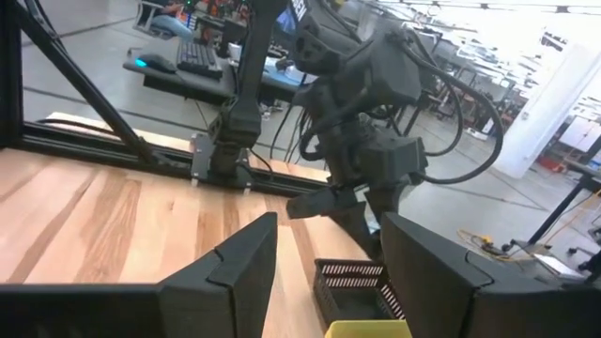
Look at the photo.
Find the distance between the spot at pixel [117, 181] and the camera. In cm, please. Tell me briefly. Answer: Somewhere near 53.8 centimeters.
How far away from the viewer does the spot at pixel [321, 301] sit, in cm? Tell me briefly. Answer: It's about 44.3 centimeters away.
what is distance of the spot at pixel [217, 208] to the camera
In cm, please. Tell me briefly. Answer: The depth is 57.3 centimeters.
Is the spot at pixel [577, 199] set back farther from the camera than the spot at pixel [500, 215]? Write 1 for yes and 0 for no. Answer: 0
Could you figure out which of the spot at pixel [516, 265] and the spot at pixel [163, 215] is farther away? Tell me briefly. Answer: The spot at pixel [516, 265] is farther.
